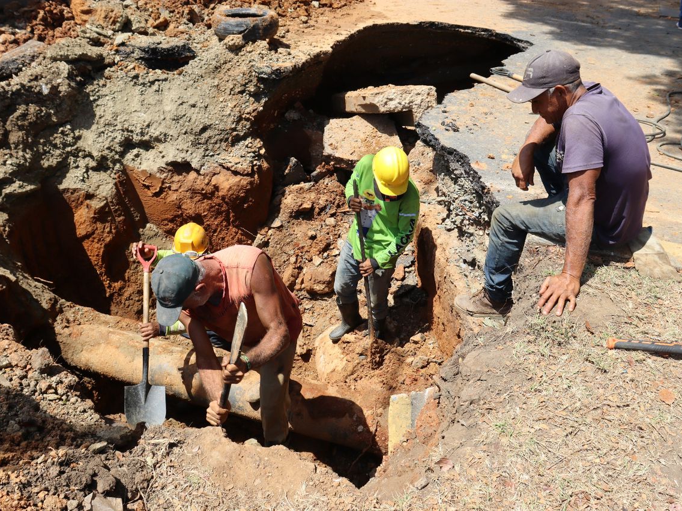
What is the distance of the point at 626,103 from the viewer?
6059 millimetres

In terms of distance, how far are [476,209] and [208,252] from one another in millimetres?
3091

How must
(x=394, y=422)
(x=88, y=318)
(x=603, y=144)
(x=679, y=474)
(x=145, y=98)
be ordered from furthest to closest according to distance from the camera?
1. (x=145, y=98)
2. (x=88, y=318)
3. (x=394, y=422)
4. (x=603, y=144)
5. (x=679, y=474)

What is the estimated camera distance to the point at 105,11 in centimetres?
660

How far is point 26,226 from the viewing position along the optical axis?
553 cm

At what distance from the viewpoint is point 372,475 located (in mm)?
4605

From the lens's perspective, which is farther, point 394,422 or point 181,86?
point 181,86

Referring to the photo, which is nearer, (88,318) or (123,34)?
(88,318)

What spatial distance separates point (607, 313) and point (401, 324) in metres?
2.57

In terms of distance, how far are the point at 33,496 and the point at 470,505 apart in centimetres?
231

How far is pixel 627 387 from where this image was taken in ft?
9.60

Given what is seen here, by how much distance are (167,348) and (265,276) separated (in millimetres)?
1901

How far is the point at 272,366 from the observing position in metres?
3.94

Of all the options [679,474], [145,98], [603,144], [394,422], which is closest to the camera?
[679,474]

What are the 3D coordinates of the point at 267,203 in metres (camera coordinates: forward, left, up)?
(6.66, 0.91, 0.65)

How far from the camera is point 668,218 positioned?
4282mm

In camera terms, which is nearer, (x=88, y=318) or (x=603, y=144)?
(x=603, y=144)

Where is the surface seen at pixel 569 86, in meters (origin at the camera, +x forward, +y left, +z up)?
(3.25, -1.39, 1.03)

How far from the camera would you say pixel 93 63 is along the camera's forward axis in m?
6.22

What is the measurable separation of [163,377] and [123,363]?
41 centimetres

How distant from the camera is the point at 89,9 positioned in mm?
6592

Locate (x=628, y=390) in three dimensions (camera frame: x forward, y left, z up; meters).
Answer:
(2.91, -1.57, -0.74)

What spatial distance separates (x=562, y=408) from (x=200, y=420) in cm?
353
